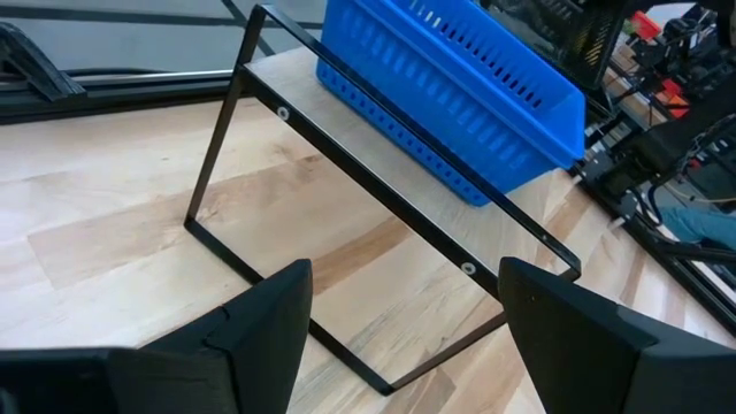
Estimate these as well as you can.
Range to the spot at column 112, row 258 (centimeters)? 24.8 centimeters
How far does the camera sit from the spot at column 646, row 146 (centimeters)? 64.0 centimeters
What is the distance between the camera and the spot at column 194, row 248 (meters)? 0.280 meters
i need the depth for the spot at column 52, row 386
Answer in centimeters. 3.6 centimeters
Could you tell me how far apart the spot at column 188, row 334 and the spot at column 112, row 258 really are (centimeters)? 23.4 centimeters
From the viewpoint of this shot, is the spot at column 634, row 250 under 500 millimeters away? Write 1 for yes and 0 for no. 0
